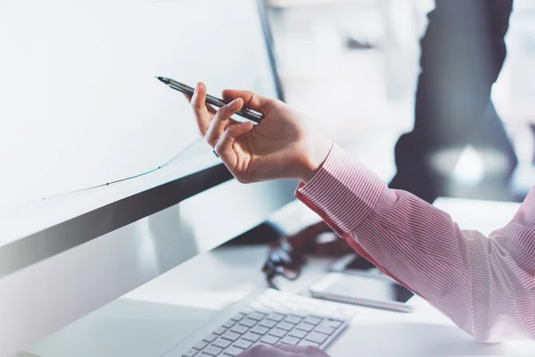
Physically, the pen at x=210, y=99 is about 13.3 cm in length.
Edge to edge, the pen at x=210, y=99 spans 1.0 cm.
